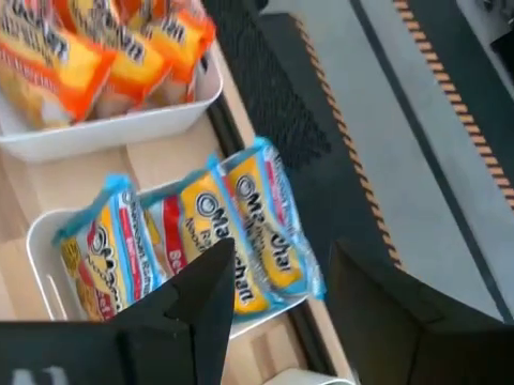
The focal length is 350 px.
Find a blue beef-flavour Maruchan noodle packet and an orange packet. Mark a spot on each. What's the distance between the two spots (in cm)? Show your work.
Blue beef-flavour Maruchan noodle packet: at (258, 182), depth ≈ 28.0 cm
Orange packet: at (48, 68), depth ≈ 25.5 cm
Offset in the image plane ≈ 17.7 cm
Depth offset = 28.0 - 25.5 = 2.5 cm
Straight-line distance = √(offset in the image plane² + depth offset²) = √(17.7² + 2.5²) = 17.9 cm
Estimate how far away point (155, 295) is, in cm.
6.9
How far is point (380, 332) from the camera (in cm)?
7.2
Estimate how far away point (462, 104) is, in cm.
184.6
